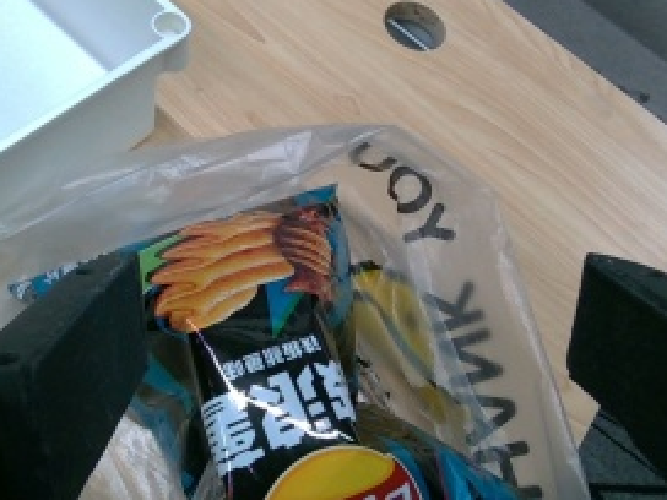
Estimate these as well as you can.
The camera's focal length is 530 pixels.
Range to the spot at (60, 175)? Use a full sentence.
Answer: In camera coordinates, the spot at (60, 175) has a depth of 10.5 inches.
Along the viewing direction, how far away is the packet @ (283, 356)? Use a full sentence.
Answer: The camera is separated from the packet @ (283, 356) by 7.1 inches.
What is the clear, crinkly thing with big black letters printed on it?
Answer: It is a see-through plastic carrier bag.
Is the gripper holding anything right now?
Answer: No, its black jaws are open and nothing is gripped between them.
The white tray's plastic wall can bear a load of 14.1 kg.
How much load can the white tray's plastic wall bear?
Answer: 14.1 kg
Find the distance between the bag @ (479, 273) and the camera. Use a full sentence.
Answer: The z-distance from the camera to the bag @ (479, 273) is 10.5 inches.
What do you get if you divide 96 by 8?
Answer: 12
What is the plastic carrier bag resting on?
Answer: A wooden table
